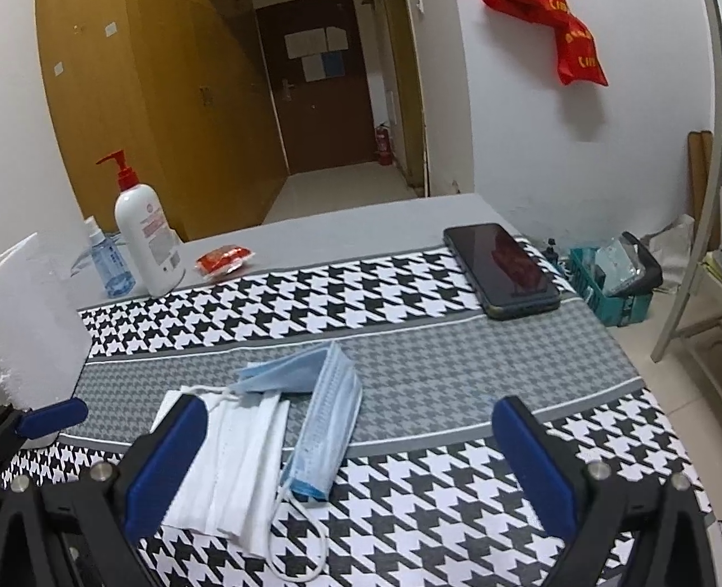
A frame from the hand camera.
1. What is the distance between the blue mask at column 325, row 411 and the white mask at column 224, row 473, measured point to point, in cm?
8.6
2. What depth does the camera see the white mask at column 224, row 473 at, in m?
0.191
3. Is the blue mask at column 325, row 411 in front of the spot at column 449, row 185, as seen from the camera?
yes
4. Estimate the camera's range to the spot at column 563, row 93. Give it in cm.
100.9
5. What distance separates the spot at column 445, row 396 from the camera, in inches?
8.9
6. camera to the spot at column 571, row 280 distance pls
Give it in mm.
1361
